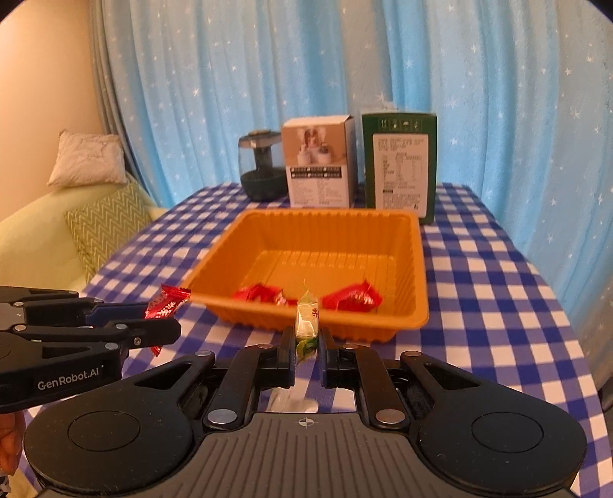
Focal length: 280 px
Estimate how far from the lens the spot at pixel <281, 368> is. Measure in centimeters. Its depth is about 9 centimeters.
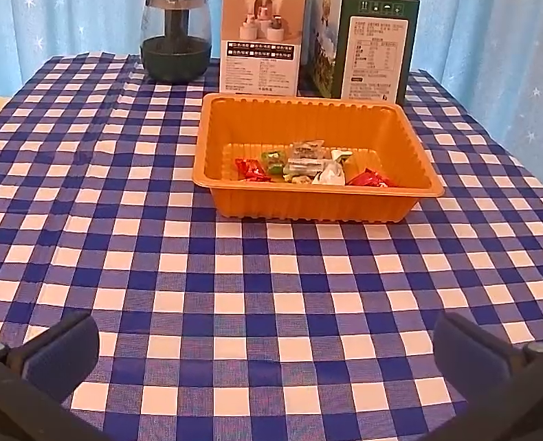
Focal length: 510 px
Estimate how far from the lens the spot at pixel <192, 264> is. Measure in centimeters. Its depth is about 52 centimeters.
